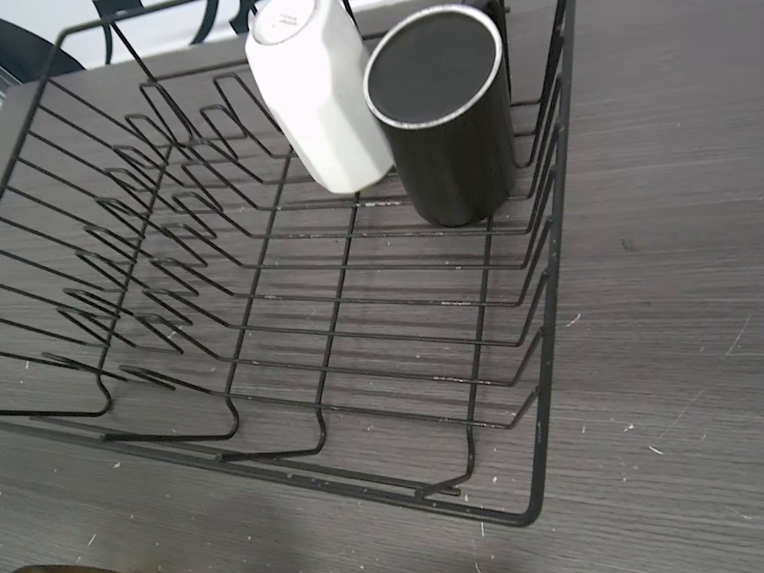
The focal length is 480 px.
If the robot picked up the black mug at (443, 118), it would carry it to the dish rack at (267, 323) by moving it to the left in the frame.
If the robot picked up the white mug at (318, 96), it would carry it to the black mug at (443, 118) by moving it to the right in the frame.
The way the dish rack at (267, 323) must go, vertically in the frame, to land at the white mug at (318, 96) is up.
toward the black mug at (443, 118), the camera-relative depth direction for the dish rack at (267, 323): closer
